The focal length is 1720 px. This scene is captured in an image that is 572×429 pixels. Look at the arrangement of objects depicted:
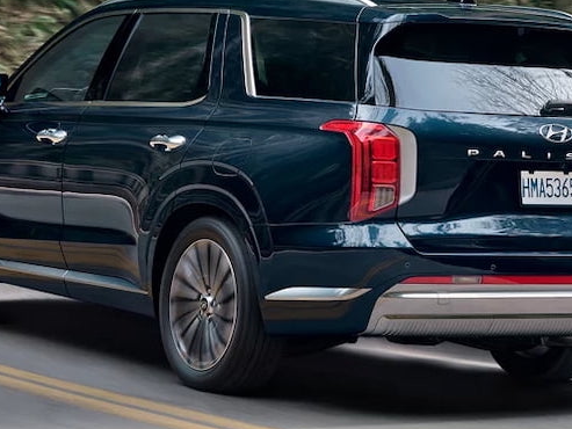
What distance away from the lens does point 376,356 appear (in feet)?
32.0

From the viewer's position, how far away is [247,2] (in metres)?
8.42

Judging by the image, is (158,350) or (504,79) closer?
(504,79)

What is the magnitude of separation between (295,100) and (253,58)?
51cm

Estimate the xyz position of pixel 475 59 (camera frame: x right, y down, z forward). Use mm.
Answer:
(846, -693, 7680)

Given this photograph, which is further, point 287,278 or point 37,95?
point 37,95

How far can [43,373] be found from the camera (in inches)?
340

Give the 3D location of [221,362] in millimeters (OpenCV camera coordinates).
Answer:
(-302, 687, 7994)

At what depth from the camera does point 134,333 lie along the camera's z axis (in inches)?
403

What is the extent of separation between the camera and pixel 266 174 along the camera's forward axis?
769cm

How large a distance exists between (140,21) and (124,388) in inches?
80.7

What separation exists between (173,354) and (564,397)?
1977 mm

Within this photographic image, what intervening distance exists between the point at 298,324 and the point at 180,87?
63.0 inches

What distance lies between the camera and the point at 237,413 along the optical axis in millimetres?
7675

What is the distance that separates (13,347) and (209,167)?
2.12 metres

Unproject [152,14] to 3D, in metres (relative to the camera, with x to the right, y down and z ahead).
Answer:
(-0.70, -1.06, 9.06)

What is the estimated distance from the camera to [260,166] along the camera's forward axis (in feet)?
25.4

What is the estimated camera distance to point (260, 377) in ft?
26.1

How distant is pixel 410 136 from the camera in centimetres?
736

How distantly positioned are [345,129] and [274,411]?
53.1 inches
